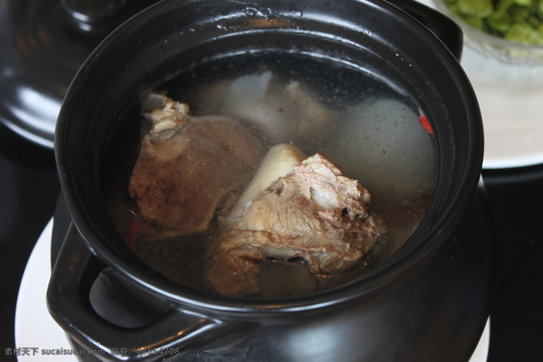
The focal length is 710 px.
How far is the meat chunk seen at x=298, y=226 from where the picture was taken? [mm] Format: JSON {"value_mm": 302}
